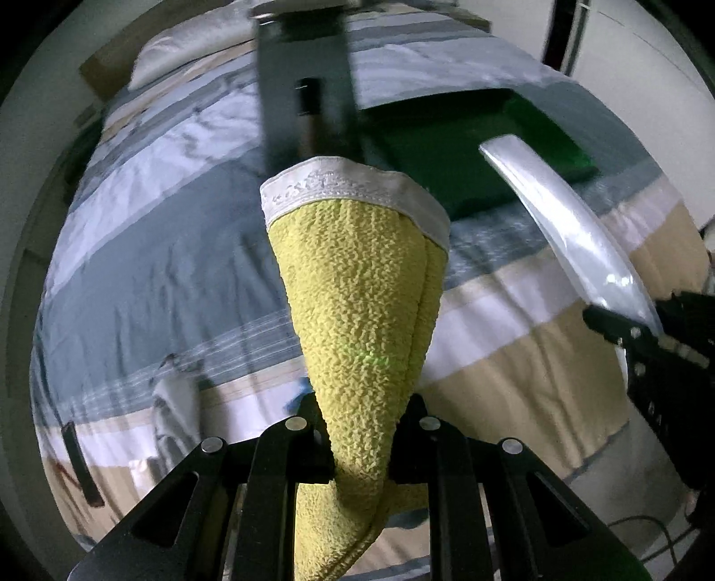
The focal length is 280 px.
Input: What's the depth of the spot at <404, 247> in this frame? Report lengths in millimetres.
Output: Close to 94 millimetres.
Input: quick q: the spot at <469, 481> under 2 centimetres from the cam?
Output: No
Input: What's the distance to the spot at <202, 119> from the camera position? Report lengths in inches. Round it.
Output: 18 inches.
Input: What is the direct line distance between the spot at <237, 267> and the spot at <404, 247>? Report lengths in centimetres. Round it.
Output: My estimate is 25 centimetres.
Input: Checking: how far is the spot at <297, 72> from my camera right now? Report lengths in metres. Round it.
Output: Around 0.16 metres.
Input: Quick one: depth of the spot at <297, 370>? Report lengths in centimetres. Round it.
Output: Approximately 25 centimetres.
